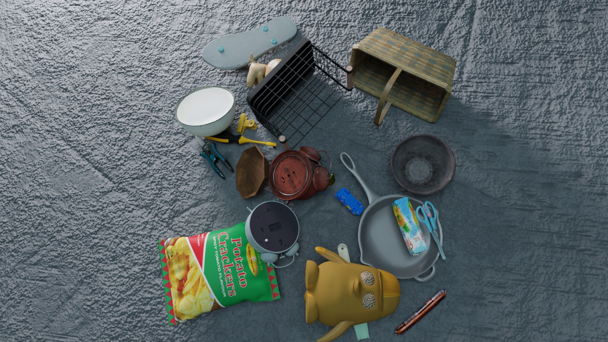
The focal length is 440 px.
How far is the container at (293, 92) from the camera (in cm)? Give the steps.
Edge pixels: (331, 58), (268, 131)
Actual size parallel to the image plane ≈ 23.3 cm
Apparent size = √((331 - 268)² + (131 - 58)²) = 96 px
Depth = focal length · actual size / apparent size = 440 · 23.3 / 96 = 106.8 cm
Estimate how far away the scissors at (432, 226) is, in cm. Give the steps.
Edge pixels: (416, 209), (446, 258)
Actual size parallel to the image plane ≈ 12.9 cm
Apparent size = √((446 - 416)² + (258 - 209)²) = 57 px
Depth = focal length · actual size / apparent size = 440 · 12.9 / 57 = 99.6 cm
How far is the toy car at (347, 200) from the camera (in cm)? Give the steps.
Edge pixels: (338, 190), (361, 213)
Actual size parallel to the image plane ≈ 8.0 cm
Apparent size = √((361 - 338)² + (213 - 190)²) = 33 px
Depth = focal length · actual size / apparent size = 440 · 8.0 / 33 = 106.7 cm
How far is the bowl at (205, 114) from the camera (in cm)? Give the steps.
Edge pixels: (175, 111), (235, 111)
Actual size parallel to the image plane ≈ 15.2 cm
Apparent size = 235 - 175 = 60 px
Depth = focal length · actual size / apparent size = 440 · 15.2 / 60 = 111.5 cm
